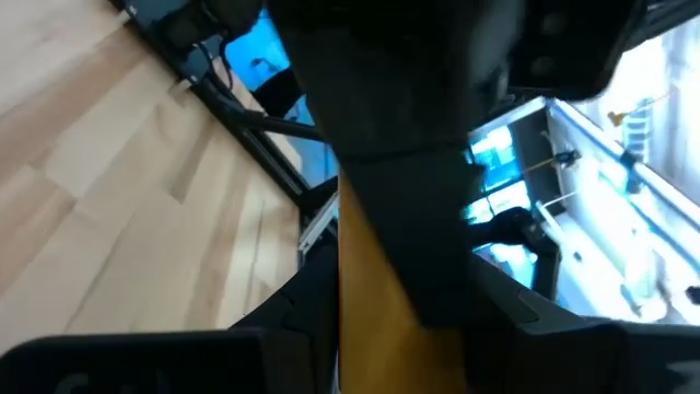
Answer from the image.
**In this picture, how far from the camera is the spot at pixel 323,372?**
7.9cm

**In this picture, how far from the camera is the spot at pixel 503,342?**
6.5cm

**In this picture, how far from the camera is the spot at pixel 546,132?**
392.8cm

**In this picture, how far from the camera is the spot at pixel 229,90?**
62.4cm

